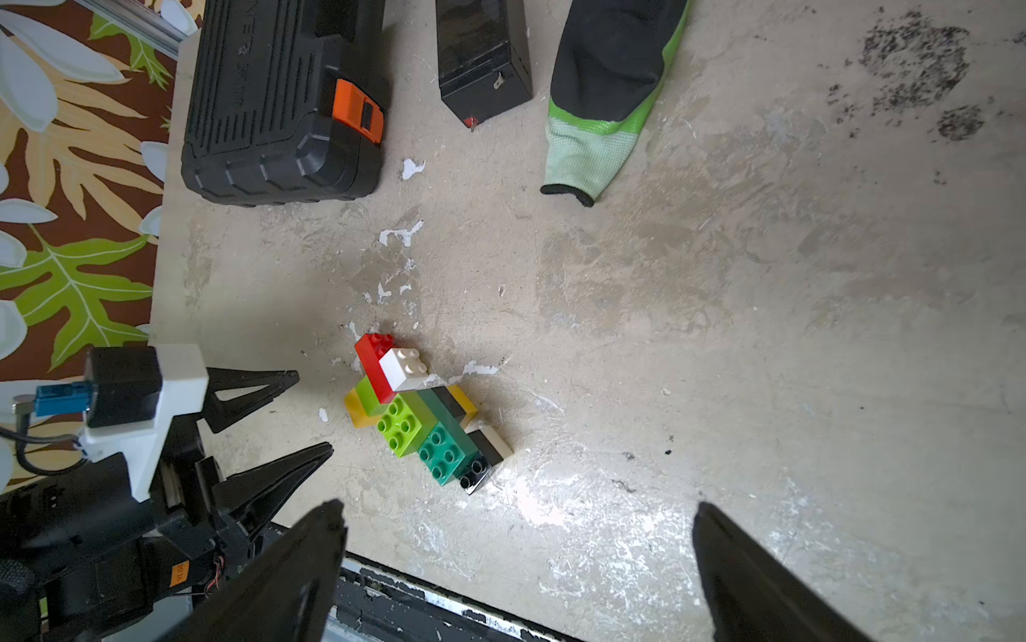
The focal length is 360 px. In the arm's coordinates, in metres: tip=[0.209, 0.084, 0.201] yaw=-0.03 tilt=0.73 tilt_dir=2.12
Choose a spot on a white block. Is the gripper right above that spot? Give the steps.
White block: pixel (404, 368)
Going straight down, the gripper lands at: (627, 425)
Gap right in the image ≈ -0.190 m
Gap up in the image ≈ 0.038 m
Image right, in the arm's axes = (cos(yaw), sin(yaw)) = (cos(-0.03), sin(-0.03)) = (1.000, -0.030)
Image up, in the arm's axes = (-sin(yaw), cos(yaw)) = (0.030, 1.000)
Move = gap right × image right + gap up × image up = -0.190 × (1.000, -0.030) + 0.038 × (0.030, 1.000) = (-0.189, 0.044) m
Goal = tip + move = (0.209, 0.084) + (-0.189, 0.044) = (0.020, 0.128) m
Length of the move = √((-0.189)² + 0.044²) = 0.194 m
Lined up (within 0.02 m)? 0.194 ≥ 0.02, so no
